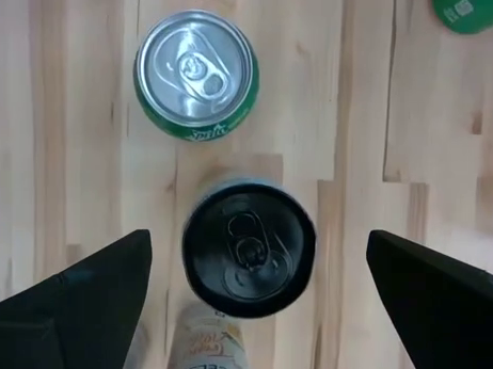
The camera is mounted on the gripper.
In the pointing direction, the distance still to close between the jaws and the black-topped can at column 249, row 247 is 0.025 m.
